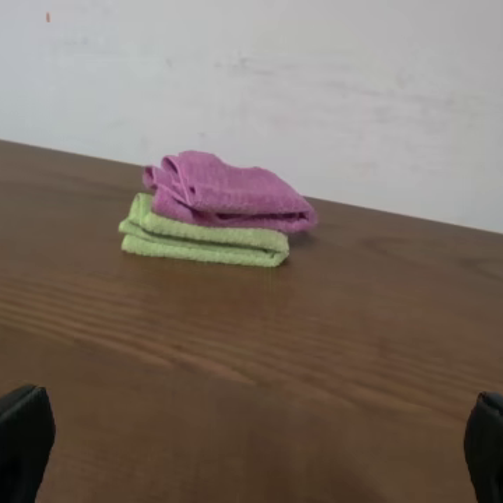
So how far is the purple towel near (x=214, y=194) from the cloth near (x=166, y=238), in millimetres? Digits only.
64

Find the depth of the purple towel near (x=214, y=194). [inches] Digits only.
17

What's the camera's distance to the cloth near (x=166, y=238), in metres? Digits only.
0.44

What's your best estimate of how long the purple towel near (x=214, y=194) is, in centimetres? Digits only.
17

